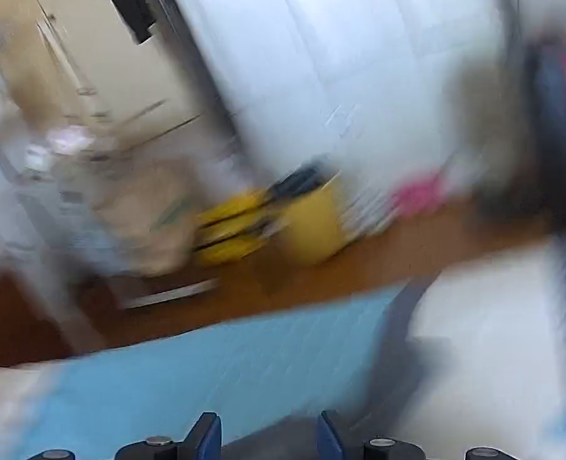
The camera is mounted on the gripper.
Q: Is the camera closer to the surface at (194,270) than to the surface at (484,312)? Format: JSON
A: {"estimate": false}
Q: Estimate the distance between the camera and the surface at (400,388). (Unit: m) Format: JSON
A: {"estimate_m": 0.32}
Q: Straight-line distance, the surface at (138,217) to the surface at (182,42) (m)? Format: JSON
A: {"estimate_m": 0.71}
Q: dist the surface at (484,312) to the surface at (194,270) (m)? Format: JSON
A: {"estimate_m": 1.49}
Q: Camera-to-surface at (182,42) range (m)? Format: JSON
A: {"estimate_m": 1.66}
